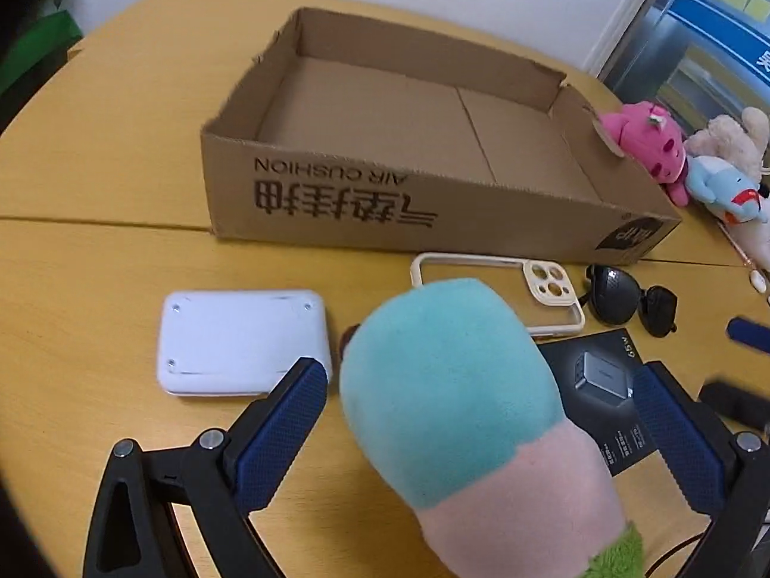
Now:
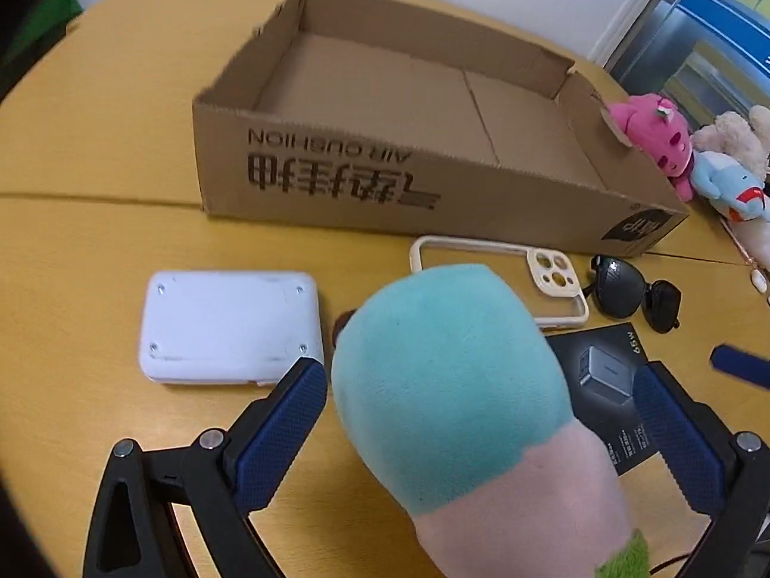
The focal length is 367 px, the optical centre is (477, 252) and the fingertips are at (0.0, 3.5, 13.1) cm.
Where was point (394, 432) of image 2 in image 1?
[397, 434]
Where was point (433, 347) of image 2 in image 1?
[432, 355]
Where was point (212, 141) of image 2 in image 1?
[220, 169]
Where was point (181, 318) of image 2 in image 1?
[197, 335]
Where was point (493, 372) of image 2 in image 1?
[487, 376]
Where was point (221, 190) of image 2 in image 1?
[229, 215]
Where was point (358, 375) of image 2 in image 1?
[364, 383]
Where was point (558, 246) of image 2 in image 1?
[554, 257]
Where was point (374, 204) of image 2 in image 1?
[375, 224]
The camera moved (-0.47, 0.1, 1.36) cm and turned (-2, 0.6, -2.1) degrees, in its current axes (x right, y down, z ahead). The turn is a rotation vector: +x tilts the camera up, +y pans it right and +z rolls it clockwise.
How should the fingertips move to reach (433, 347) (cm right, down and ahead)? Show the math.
Match in image 1: (432, 355)
Lens distortion: small
Without the rotation = (432, 355) rotated by (2, -0.6, 2.1) degrees = (425, 340)
Shift in x = 425 - 433 = -8 px, too small to triangulate
Depth ≈ 11.4 cm
Right of the camera = (x - centre x) · depth / focal length = (433 - 477) · 11.4 / 367 = -1.4 cm
Down from the camera = (y - centre y) · depth / focal length = (347 - 252) · 11.4 / 367 = 3.0 cm
Offset = (right, down, depth) - fingertips = (-1.4, 3.0, 11.4) - (0.0, 3.5, 13.1) = (-1.4, -0.5, -1.7) cm
Between the fingers? yes
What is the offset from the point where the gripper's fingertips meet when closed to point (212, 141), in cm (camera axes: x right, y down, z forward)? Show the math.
Match in image 1: (220, 169)
Lens distortion: too large to triangulate
Depth ≈ 16.7 cm
Right of the camera ≈ -15.6 cm
Down from the camera ≈ -6.5 cm
Offset = (right, down, depth) - fingertips = (-15.6, -6.5, 16.7) - (0.0, 3.5, 13.1) = (-15.6, -10.0, 3.6) cm
Between the fingers? no
